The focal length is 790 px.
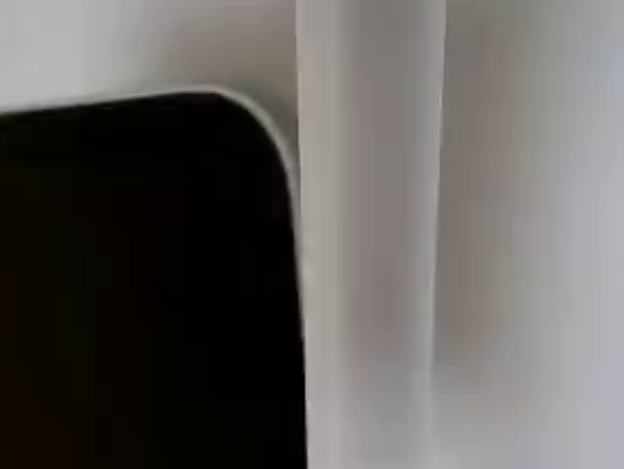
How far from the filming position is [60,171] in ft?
0.35

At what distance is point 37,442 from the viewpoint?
0.12 m

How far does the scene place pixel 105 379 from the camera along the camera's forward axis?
0.11 m

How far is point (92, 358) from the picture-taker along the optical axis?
11.1 centimetres

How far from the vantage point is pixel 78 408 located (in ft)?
0.38

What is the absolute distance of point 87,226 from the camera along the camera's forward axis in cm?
10.7
